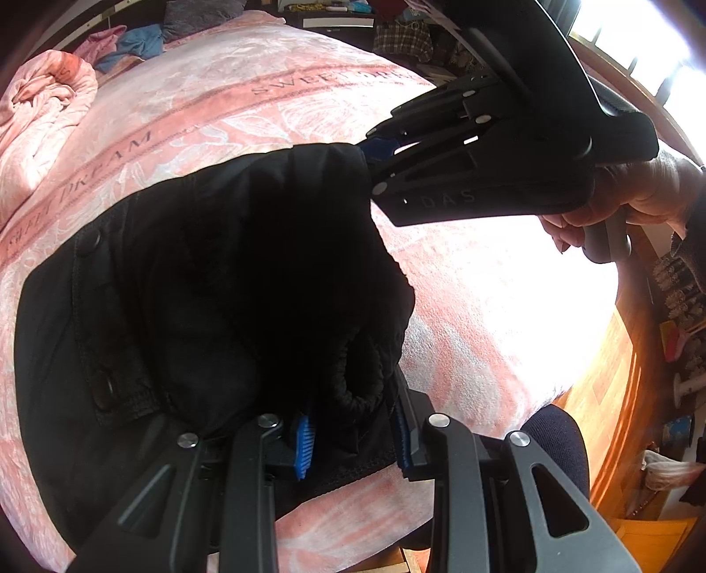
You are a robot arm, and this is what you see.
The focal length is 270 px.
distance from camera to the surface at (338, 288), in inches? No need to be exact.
Around 4 in.
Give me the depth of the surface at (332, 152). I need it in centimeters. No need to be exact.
Looks like 10 cm.
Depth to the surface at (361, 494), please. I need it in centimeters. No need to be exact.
Depth: 14 cm.
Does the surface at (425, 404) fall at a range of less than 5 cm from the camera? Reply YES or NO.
NO
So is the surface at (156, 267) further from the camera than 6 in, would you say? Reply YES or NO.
NO
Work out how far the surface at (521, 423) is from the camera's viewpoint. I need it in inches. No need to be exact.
Roughly 6 in.
